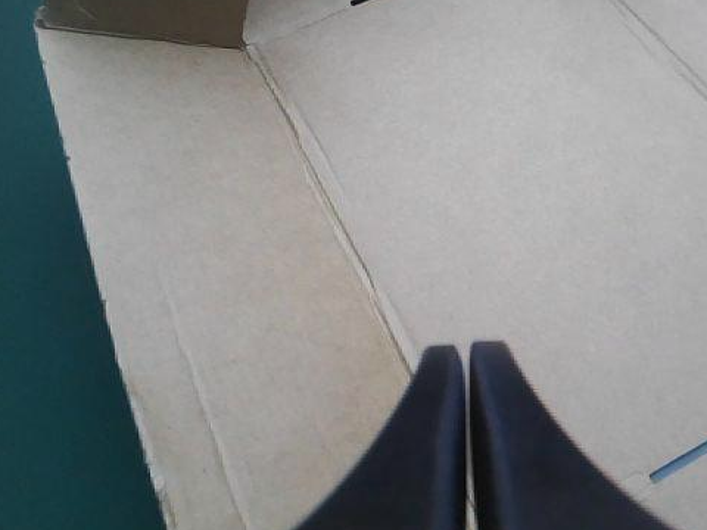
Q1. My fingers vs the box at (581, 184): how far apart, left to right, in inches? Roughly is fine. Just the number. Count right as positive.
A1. 2

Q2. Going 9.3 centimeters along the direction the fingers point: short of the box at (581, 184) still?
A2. Yes

